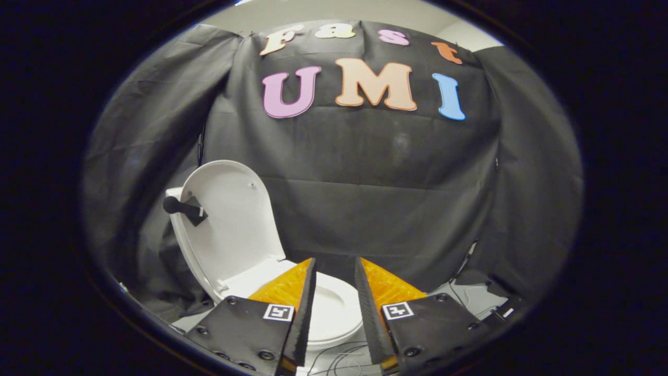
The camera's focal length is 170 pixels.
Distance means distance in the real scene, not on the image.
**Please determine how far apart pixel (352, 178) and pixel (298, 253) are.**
Roughly 529 mm.

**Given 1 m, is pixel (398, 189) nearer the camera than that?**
Yep

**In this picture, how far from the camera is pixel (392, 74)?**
I'd estimate 544 mm.

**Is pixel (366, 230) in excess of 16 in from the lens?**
Yep

